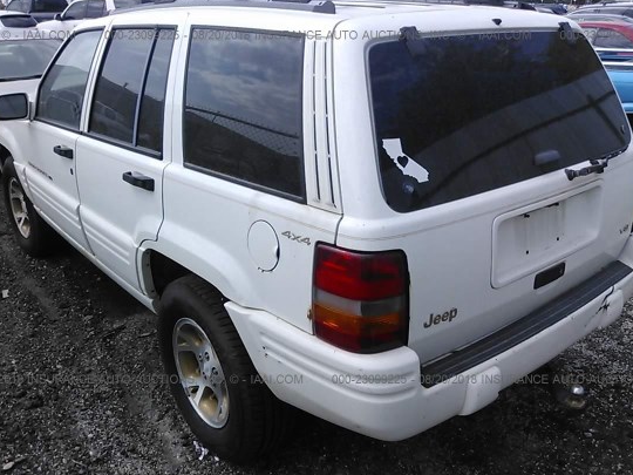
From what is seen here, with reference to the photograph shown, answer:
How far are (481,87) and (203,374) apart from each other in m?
1.70

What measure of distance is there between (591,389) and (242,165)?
7.22 feet

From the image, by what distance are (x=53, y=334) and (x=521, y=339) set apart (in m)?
2.87

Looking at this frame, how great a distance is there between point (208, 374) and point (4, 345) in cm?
174

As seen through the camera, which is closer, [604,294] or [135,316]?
[604,294]

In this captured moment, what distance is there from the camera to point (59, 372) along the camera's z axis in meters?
3.32

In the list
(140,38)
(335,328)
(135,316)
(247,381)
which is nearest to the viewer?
(335,328)

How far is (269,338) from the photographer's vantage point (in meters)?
2.10

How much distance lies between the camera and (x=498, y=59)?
2231 millimetres

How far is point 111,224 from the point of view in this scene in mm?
3115

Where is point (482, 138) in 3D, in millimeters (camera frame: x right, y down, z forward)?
(599, -355, 2108)

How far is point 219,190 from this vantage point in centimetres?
224

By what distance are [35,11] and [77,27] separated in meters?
20.0

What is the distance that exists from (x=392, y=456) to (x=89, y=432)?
1461 millimetres

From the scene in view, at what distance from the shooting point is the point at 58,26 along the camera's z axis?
1376 cm

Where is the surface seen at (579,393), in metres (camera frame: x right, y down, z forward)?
(1.31, 0.78, 2.90)

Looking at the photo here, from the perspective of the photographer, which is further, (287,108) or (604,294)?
(604,294)

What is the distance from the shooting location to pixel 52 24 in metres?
14.3

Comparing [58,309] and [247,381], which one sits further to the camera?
[58,309]

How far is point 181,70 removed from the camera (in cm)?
251

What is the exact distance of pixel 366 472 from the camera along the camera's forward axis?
2572mm

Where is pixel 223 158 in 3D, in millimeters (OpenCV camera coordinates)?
(-362, -305, 2280)

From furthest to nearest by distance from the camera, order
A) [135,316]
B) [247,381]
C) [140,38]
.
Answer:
[135,316]
[140,38]
[247,381]
